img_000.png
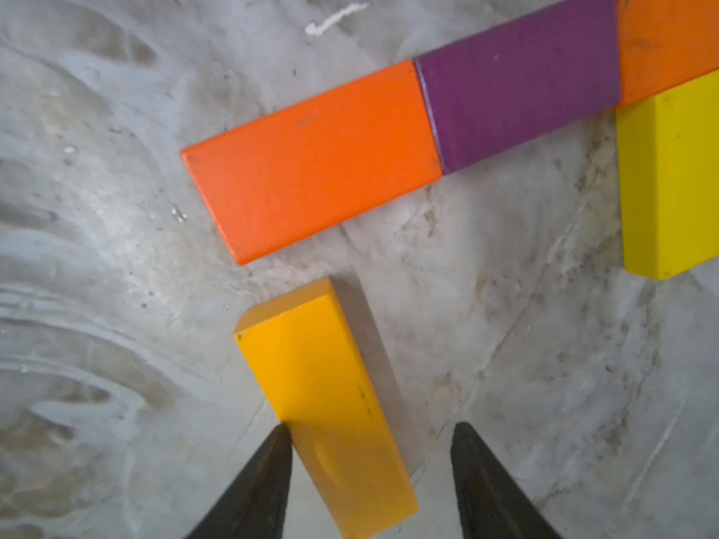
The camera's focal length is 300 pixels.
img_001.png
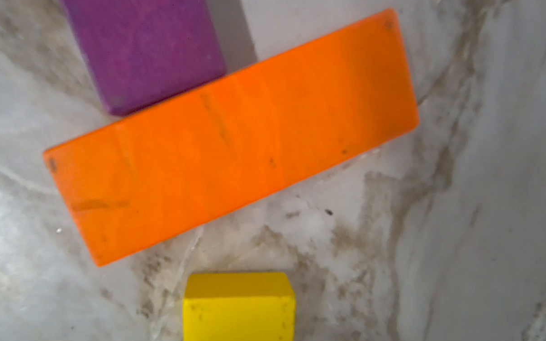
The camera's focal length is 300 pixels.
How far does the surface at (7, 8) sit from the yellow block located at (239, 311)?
0.090 m
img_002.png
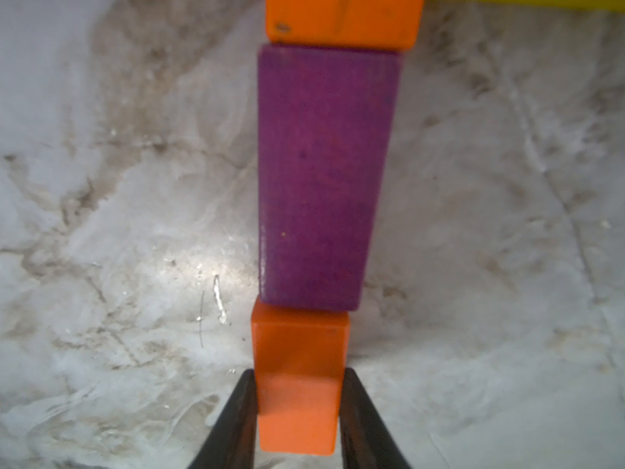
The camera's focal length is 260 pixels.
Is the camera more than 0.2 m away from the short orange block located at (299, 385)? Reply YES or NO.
NO
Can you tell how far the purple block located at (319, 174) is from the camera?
0.060 m
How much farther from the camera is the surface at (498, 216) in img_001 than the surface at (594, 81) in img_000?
0.032 m
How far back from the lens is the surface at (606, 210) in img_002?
0.077 m
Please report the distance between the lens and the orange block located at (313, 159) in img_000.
0.077 m
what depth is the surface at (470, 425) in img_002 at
0.115 m
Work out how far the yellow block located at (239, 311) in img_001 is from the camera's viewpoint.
0.078 m
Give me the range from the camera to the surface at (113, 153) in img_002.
0.072 m
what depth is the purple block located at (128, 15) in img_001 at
0.063 m
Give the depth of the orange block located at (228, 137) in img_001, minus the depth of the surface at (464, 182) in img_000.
-0.027 m
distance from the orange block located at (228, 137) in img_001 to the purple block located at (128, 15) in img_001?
0.032 m
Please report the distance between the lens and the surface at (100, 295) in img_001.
0.082 m
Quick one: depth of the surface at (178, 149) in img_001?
0.069 m
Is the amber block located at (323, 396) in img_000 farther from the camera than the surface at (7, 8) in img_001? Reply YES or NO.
YES
